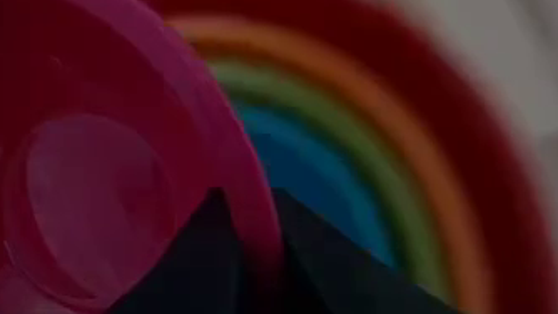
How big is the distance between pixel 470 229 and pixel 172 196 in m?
0.111

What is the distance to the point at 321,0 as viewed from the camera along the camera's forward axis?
22.3 cm

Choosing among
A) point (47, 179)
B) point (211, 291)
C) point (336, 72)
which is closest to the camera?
point (211, 291)

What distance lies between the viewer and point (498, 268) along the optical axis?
186 millimetres

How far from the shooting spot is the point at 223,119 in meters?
0.084

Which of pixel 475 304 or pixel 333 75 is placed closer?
pixel 475 304

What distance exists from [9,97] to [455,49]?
0.269m

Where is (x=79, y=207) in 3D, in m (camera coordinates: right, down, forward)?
(-0.049, 0.013, 0.129)

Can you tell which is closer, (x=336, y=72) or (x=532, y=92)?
(x=336, y=72)

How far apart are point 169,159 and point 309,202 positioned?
0.111 metres

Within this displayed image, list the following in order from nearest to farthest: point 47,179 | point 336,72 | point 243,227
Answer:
1. point 243,227
2. point 47,179
3. point 336,72

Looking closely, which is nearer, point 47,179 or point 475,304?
point 47,179

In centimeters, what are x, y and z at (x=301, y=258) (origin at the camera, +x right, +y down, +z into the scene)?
(0.3, 1.4, 7.7)

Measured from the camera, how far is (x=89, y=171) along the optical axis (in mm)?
127

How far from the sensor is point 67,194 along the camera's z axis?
0.129 m

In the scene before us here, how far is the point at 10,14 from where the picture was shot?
101mm

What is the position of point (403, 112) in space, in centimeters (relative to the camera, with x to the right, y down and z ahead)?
(4.5, -1.7, 20.9)

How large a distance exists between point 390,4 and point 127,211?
10.50 inches

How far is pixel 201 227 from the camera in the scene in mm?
84

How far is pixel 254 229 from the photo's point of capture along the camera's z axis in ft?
0.280

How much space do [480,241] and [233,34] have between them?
0.126 metres

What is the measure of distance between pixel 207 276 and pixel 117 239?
6.7cm

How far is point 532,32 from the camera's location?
32.4cm
